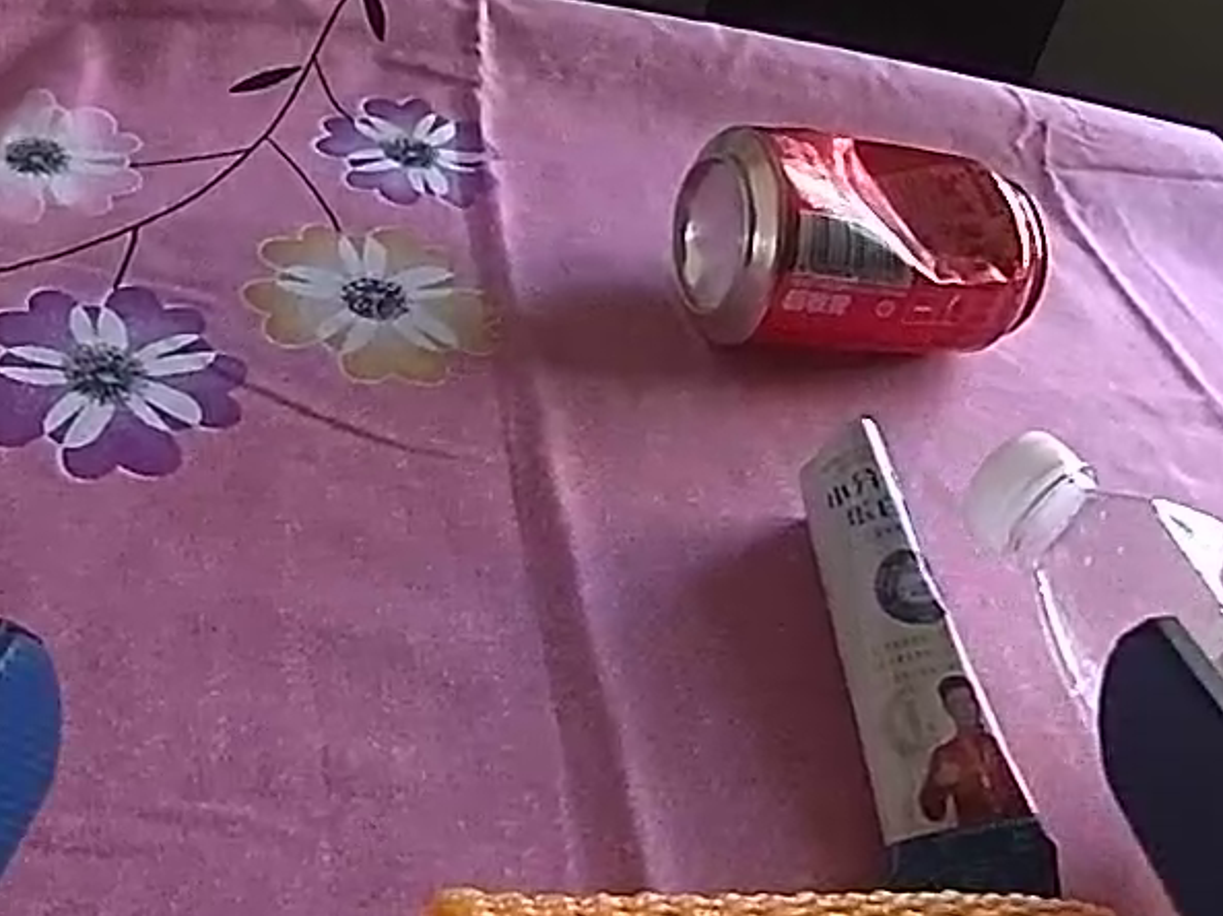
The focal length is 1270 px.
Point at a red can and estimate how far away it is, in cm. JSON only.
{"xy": [809, 240], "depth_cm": 35.0}
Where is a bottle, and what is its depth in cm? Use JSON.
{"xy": [1106, 555], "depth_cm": 26.6}
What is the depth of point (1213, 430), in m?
0.42
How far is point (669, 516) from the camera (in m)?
0.32
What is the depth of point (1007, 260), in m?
0.38
